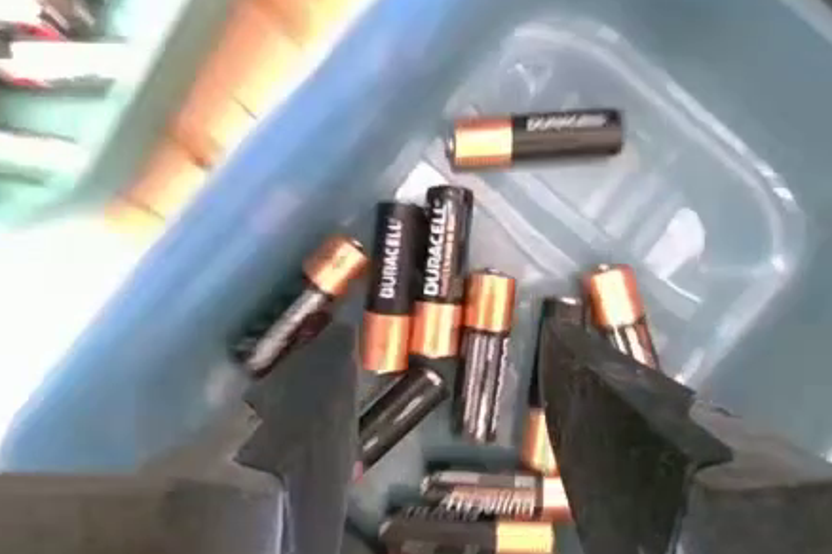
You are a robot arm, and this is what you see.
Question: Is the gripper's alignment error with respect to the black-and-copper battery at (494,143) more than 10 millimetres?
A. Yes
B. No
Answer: A.

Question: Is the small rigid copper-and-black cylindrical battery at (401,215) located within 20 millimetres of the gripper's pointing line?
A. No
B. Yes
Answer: B.

